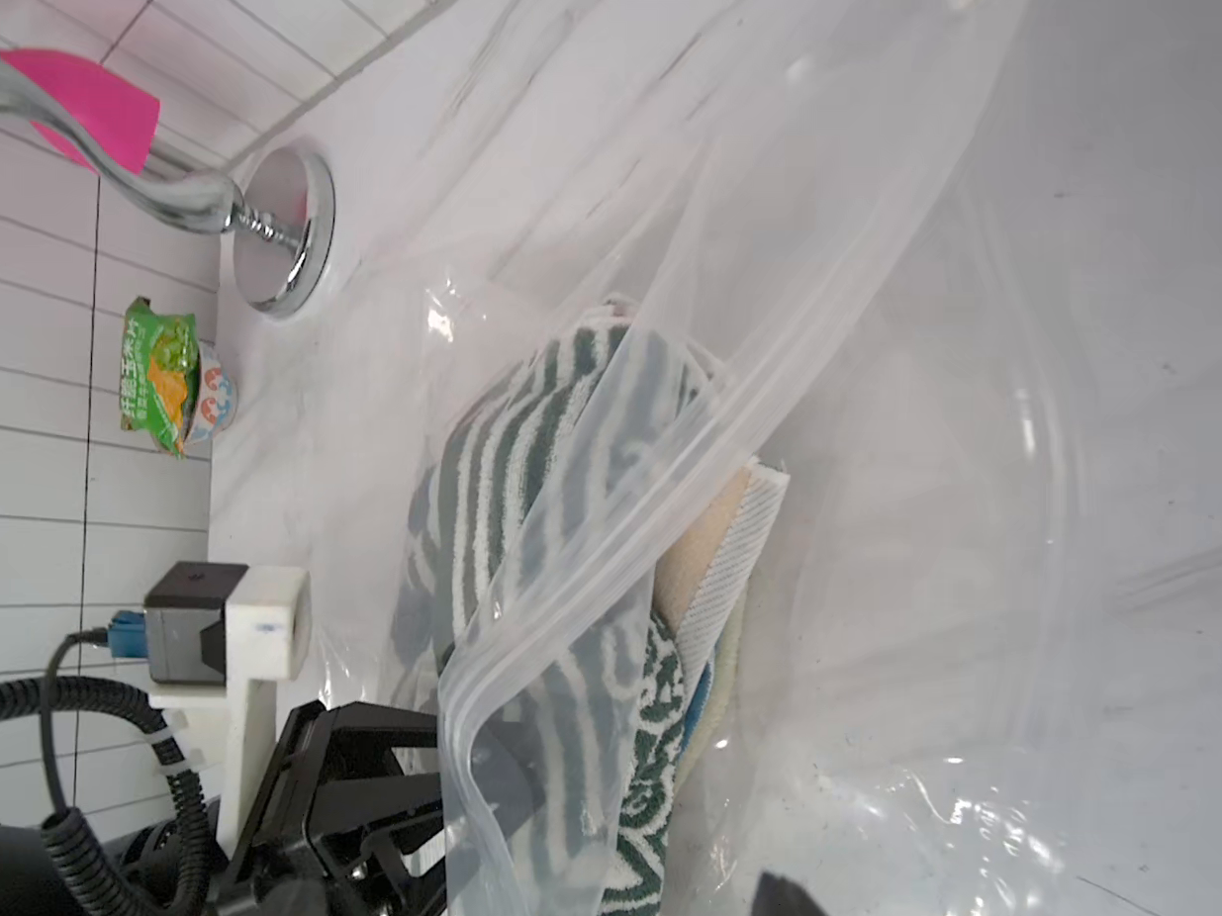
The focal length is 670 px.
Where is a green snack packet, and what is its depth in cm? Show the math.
Position in the image: (157, 338)
Edge pixels: (122, 372), (195, 380)
Size in the image = sqrt((195 - 122)^2 + (380 - 372)^2) = 73 px
Physical size ≈ 7.3 cm
Depth = focal length * physical size / size in the image = 670 * 7.3 / 73 = 67.0 cm
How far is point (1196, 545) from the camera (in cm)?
24.8
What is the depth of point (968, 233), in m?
0.30
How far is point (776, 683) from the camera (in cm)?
34.1
